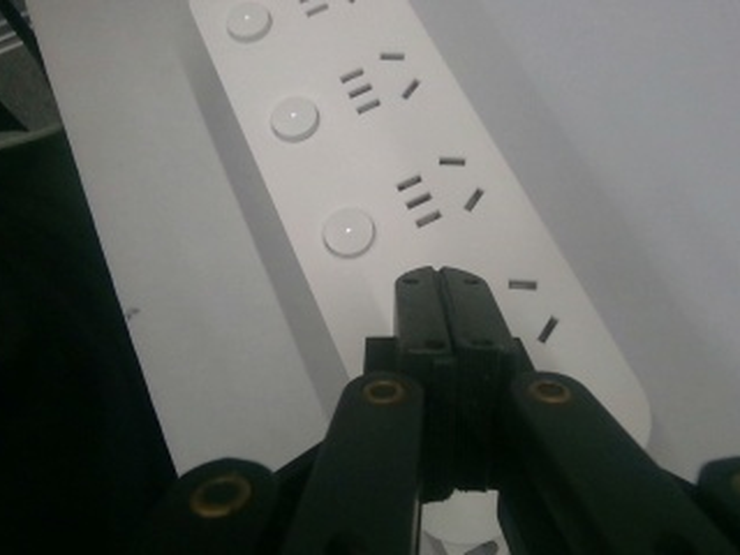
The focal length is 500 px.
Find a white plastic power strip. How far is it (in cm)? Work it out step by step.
Pixel: (398, 197)
Edge pixels: (310, 286), (507, 168)
Size in the image = √((507 - 310)² + (286 - 168)²) = 230 px
Real size ≈ 6.6 cm
Depth = focal length · real size / size in the image = 500 · 6.6 / 230 = 14.3 cm
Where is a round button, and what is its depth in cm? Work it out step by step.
Pixel: (348, 230)
Edge pixels: (324, 232), (373, 232)
Size in the image = 373 - 324 = 49 px
Real size ≈ 1.4 cm
Depth = focal length · real size / size in the image = 500 · 1.4 / 49 = 14.3 cm
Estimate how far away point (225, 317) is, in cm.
17.3
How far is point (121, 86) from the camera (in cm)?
20.5
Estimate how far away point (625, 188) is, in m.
0.18
